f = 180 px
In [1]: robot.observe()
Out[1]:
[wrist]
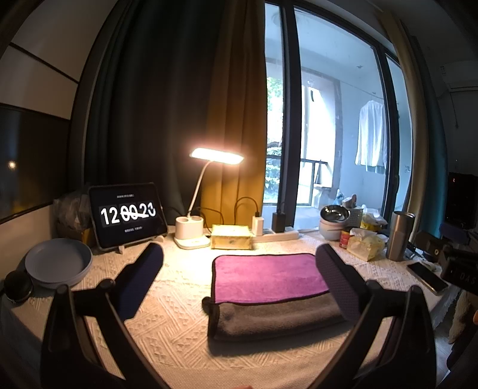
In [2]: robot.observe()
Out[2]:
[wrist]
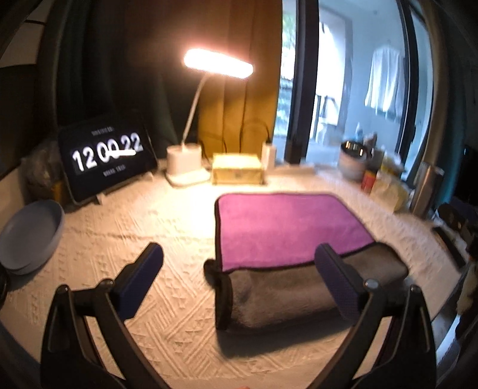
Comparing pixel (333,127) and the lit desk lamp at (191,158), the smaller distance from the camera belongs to the lit desk lamp at (191,158).
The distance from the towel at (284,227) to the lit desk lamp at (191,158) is 27.8 centimetres.
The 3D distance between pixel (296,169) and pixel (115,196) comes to 48.9 centimetres.
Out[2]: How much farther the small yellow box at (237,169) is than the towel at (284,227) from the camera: 11.2 centimetres.
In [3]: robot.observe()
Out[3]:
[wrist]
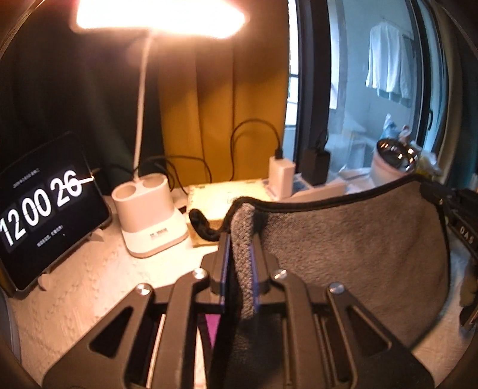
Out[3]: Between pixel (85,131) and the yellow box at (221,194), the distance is 26.7 centimetres.
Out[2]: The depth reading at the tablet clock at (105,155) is 33.8 centimetres.
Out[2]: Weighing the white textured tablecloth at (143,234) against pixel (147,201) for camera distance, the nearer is the white textured tablecloth at (143,234).
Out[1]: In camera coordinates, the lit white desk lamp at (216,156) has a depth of 46.7 centimetres.
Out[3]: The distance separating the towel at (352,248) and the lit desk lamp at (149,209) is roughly 25.3 centimetres.
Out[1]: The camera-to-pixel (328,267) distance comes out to 8.7 centimetres.
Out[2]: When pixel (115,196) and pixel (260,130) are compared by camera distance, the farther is pixel (260,130).
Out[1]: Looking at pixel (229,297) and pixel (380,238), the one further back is pixel (380,238).
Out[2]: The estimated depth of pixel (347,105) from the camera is 188.8 centimetres.
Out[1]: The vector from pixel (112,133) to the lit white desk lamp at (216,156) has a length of 42.3 centimetres.
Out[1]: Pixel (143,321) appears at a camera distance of 21.5 centimetres.
